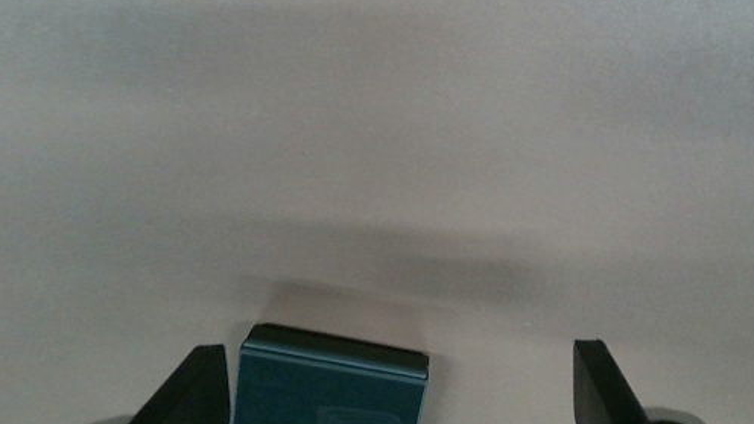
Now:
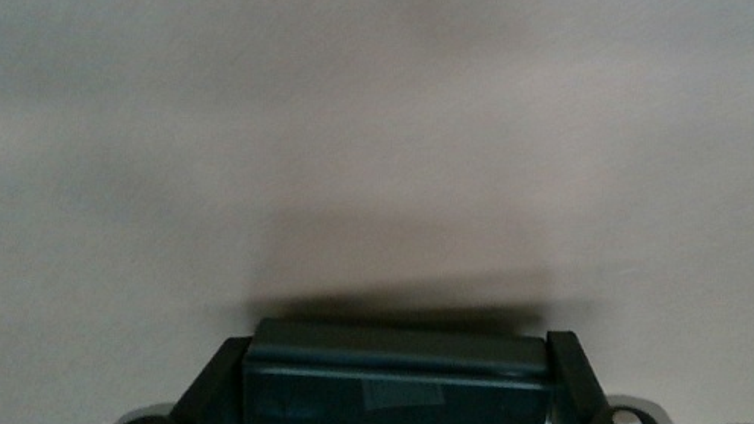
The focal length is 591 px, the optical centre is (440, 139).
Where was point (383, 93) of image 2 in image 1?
[387, 188]
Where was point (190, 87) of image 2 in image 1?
[272, 167]
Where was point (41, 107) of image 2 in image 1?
[182, 164]
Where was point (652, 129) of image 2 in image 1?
[548, 236]
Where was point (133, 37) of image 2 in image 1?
[245, 133]
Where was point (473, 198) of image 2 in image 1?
[432, 260]
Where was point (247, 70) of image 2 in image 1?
[308, 162]
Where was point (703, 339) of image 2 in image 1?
[571, 378]
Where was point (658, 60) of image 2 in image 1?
[555, 194]
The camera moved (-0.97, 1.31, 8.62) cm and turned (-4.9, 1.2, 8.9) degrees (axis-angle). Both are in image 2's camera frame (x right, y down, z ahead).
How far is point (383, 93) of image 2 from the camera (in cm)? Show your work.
Same point in image 1: (387, 188)
Lens distortion: small
Corrected for the turn = (387, 188) rotated by (4.9, -1.2, -8.9) degrees = (379, 146)
Disparity in y = 146 - 93 = 53 px
Pixels from centre = 146 - 139 = 7 px
Depth = (focal length * move down - pixels from centre * move ahead) / disparity = (591 * 1.31 - 7 * 8.62) / 53 = (774.21 - 60.34) / 53 = 713.87 / 53 = 13.5 cm
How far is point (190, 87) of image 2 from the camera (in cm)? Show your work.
Same point in image 1: (272, 167)
Lens distortion: small
Corrected for the turn = (272, 167) rotated by (4.9, -1.2, -8.9) degrees = (261, 143)
Disparity in x = 261 - 190 = 71 px
Pixels from centre = 261 - 440 = -179 px
Depth = (focal length * move right - pixels from centre * move ahead) / disparity = (591 * (-0.97) - (-179) * 8.62) / 71 = (-573.27 - (-1542.98)) / 71 = 969.71 / 71 = 13.7 cm
